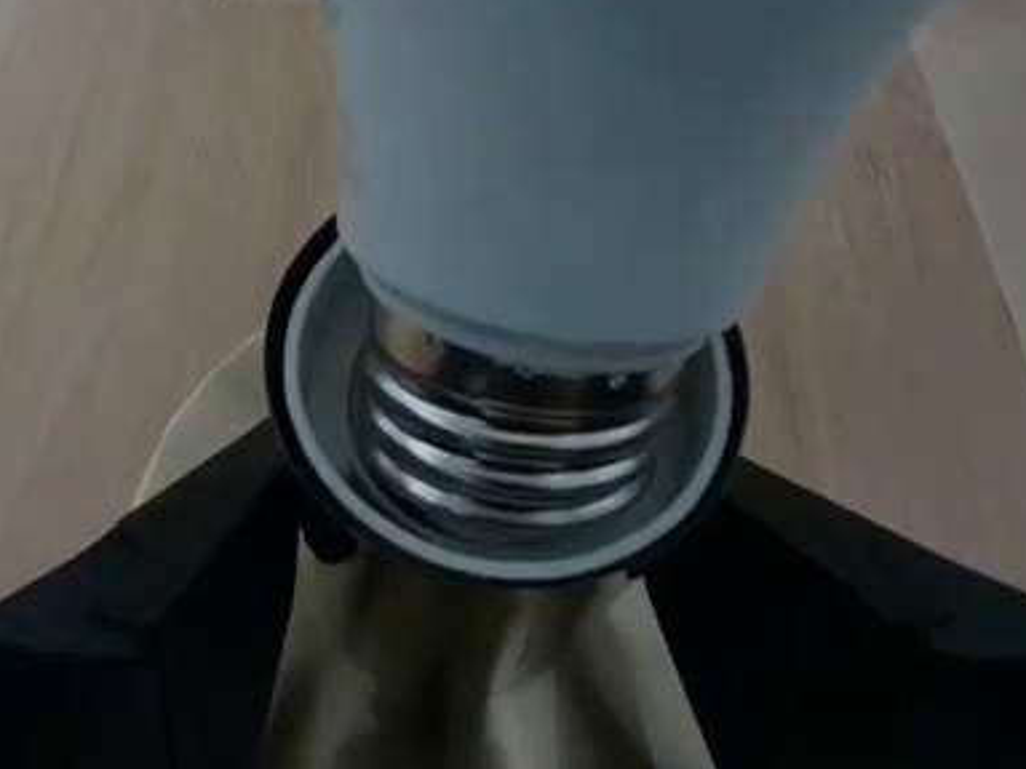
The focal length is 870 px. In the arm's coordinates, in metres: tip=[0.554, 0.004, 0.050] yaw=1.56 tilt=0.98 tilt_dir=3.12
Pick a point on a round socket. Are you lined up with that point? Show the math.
Round socket: pixel (329, 388)
Spot straight below the gripper: (447, 568)
Gap right in the image ≈ -0.016 m
Gap up in the image ≈ -0.006 m (measured parallel to the ground, though from here the point appears above the landing spot)
Image right, in the arm's axes = (cos(yaw), sin(yaw)) = (cos(1.56), sin(1.56)) = (0.011, 1.000)
Image up, in the arm's axes = (-sin(yaw), cos(yaw)) = (-1.000, 0.011)
Move = gap right × image right + gap up × image up = -0.016 × (0.011, 1.000) + (-0.006) × (-1.000, 0.011) = (0.006, -0.016) m
Goal = tip + move = (0.554, 0.004) + (0.006, -0.016) = (0.560, -0.012) m
Distance to move = √(0.006² + (-0.016)²) = 0.017 m
Lined up (within 0.02 m)? 0.017 < 0.02, so yes
